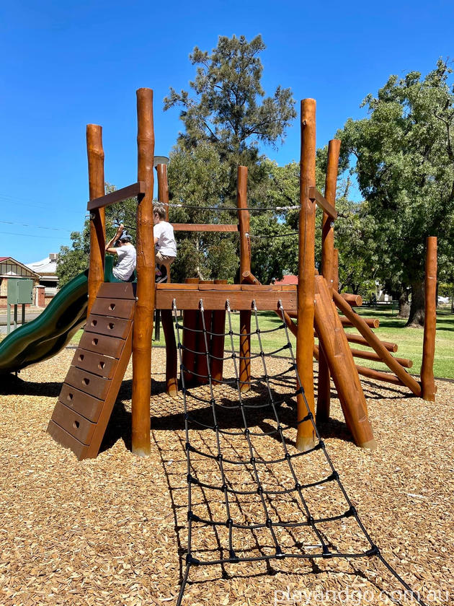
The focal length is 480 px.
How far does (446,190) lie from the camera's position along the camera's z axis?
1797cm

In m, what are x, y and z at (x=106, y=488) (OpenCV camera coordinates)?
(-0.98, 1.51, 3.87)

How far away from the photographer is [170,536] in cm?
315

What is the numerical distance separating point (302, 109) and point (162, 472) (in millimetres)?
3658

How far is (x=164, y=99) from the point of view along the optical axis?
101 feet

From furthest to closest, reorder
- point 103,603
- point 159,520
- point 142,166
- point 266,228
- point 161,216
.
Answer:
point 266,228
point 161,216
point 142,166
point 159,520
point 103,603

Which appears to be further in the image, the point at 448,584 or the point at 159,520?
the point at 159,520

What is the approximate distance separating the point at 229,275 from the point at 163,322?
19.4 m

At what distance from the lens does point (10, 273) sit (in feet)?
147

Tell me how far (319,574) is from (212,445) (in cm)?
228

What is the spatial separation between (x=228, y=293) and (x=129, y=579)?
2.69 m

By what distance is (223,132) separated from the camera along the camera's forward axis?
30.4 meters

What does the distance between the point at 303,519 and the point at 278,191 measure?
2513 centimetres

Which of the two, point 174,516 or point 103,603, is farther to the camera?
point 174,516

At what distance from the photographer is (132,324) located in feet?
14.8

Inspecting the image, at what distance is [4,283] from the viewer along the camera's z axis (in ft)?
135

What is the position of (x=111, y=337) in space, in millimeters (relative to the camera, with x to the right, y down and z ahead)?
(-1119, 331, 4605)

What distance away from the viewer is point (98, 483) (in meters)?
3.96

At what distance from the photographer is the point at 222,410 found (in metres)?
6.34

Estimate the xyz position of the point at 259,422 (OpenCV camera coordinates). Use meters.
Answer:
(0.39, 1.45, 5.78)

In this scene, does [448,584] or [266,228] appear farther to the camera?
[266,228]

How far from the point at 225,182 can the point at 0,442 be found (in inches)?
941

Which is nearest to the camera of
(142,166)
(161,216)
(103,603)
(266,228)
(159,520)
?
(103,603)
